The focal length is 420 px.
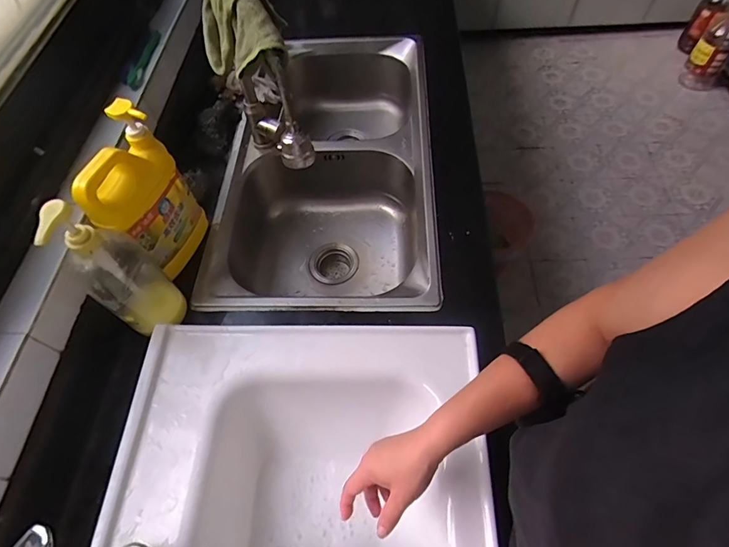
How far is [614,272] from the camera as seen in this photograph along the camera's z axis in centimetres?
163.8

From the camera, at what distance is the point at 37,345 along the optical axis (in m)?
0.514

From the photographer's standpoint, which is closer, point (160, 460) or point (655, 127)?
point (160, 460)

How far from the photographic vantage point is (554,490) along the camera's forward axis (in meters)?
0.280

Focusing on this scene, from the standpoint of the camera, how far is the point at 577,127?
2.131 metres

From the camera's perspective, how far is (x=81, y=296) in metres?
0.578

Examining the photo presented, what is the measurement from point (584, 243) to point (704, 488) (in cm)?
169.7

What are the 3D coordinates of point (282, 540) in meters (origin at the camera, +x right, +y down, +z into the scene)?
(-0.116, 0.378, 0.585)

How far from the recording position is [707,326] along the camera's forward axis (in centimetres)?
21.3

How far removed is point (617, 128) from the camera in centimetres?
220.2

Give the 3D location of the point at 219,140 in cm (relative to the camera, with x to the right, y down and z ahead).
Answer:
(-30.0, -27.4, 86.2)

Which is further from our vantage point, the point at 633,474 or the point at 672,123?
the point at 672,123

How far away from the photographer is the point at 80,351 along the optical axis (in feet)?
1.876

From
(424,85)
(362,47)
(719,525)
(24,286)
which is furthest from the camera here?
(362,47)

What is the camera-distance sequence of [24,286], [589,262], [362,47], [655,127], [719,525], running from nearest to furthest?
1. [719,525]
2. [24,286]
3. [362,47]
4. [589,262]
5. [655,127]

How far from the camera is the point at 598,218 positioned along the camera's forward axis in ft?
5.868

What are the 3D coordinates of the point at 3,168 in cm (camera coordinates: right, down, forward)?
(-48.5, -14.1, 55.9)

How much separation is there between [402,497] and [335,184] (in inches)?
27.42

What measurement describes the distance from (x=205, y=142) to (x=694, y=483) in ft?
2.887

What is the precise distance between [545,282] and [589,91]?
1.381m

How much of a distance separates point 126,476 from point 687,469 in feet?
1.910

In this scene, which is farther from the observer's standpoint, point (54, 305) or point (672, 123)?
point (672, 123)

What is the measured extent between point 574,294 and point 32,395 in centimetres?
164.7
